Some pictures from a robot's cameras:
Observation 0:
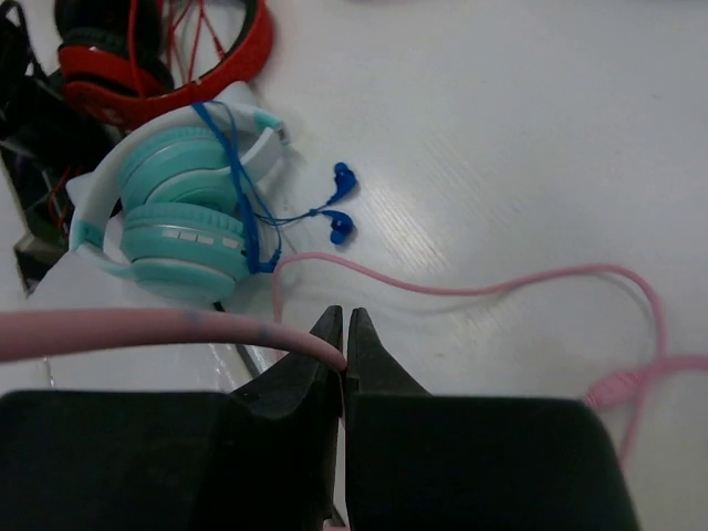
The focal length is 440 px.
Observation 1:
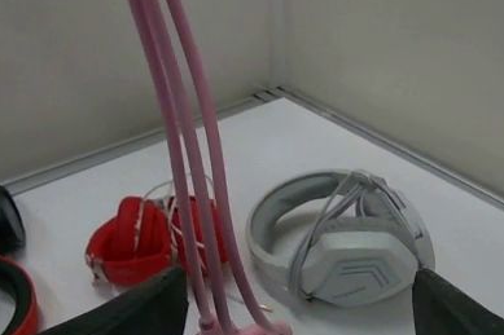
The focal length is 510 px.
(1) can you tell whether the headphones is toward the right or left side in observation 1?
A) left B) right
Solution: B) right
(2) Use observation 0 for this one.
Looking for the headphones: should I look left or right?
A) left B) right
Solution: A) left
